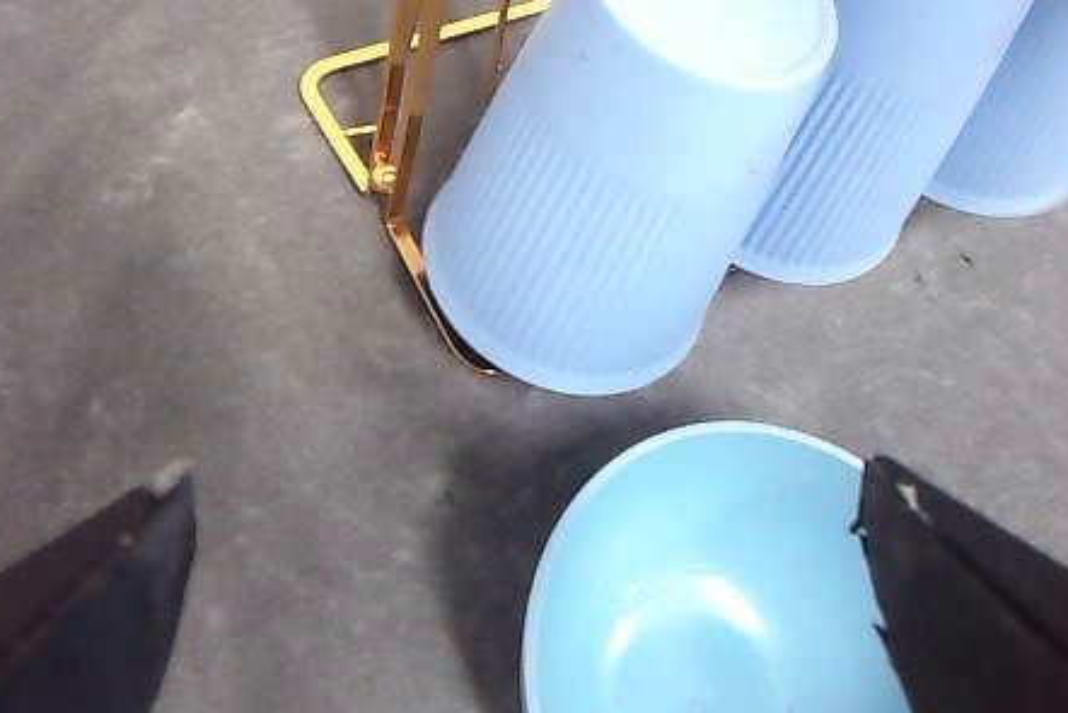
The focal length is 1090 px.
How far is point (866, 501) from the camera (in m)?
0.120
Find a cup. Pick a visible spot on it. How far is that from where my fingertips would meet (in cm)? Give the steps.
Where the fingertips would meet: pixel (539, 497), depth ≈ 12.3 cm
Cup: pixel (590, 218), depth ≈ 25.1 cm
Ahead = object depth - fingertip depth = 25.1 - 12.3 = 12.8 cm
Right of the fingertips ≈ 1.3 cm
Down from the fingertips ≈ -3.3 cm
Distance = √(ahead² + right² + down²) = √(12.8² + 1.3² + (-3.3)²) = 13.3 cm
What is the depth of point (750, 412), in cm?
35.6
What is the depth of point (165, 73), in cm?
37.6
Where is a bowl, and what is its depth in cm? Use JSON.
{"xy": [709, 668], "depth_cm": 29.6}
